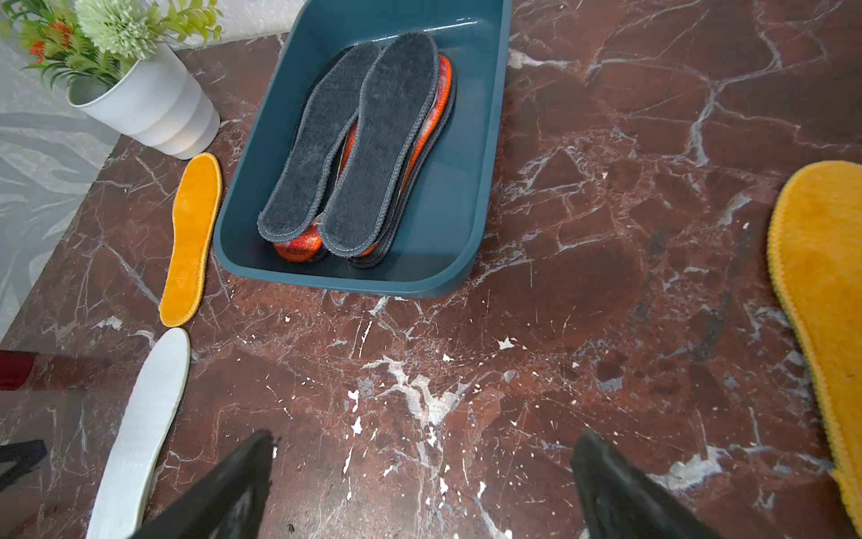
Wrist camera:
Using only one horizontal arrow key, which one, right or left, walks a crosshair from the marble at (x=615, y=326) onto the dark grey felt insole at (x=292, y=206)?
left
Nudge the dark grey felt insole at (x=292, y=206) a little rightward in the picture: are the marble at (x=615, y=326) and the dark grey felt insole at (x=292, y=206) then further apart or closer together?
closer together
